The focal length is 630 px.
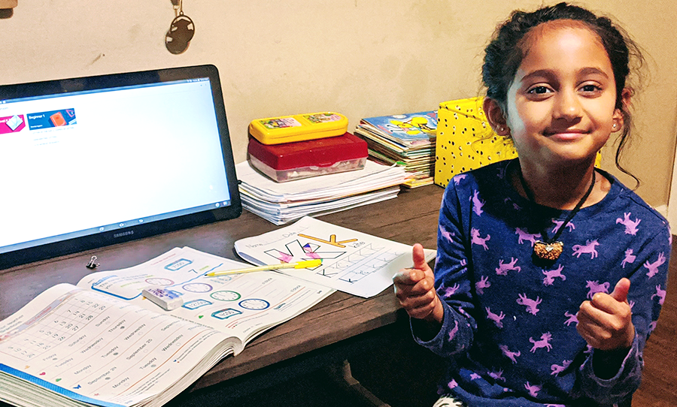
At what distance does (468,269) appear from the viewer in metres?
1.12

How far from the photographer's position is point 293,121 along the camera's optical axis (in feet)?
5.33

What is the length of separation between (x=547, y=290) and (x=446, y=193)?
0.82ft

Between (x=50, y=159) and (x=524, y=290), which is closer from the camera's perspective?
(x=524, y=290)

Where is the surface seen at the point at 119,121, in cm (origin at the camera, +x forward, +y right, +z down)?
(134, -46, -17)

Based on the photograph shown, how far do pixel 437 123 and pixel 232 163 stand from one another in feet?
1.98

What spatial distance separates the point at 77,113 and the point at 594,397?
1092 mm

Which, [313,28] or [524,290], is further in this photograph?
[313,28]

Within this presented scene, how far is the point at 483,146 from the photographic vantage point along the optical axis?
1567 millimetres

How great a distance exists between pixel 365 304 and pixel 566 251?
35 centimetres

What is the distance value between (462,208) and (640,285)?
0.31m

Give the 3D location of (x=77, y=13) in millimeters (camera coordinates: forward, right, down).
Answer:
(1355, -556, -405)

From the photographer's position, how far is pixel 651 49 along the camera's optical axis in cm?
251

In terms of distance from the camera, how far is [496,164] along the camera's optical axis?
3.81 feet

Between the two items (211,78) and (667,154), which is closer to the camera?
(211,78)

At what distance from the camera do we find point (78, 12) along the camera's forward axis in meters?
1.36

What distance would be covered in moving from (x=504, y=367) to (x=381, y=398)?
3.22 feet

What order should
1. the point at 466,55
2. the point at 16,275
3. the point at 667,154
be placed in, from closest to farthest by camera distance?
1. the point at 16,275
2. the point at 466,55
3. the point at 667,154

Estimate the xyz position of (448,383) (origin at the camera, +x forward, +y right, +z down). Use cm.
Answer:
(113, 20, 32)

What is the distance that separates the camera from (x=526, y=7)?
6.84 feet

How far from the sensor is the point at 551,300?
103cm

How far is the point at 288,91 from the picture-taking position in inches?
66.8

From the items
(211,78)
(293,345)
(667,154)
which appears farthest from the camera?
(667,154)
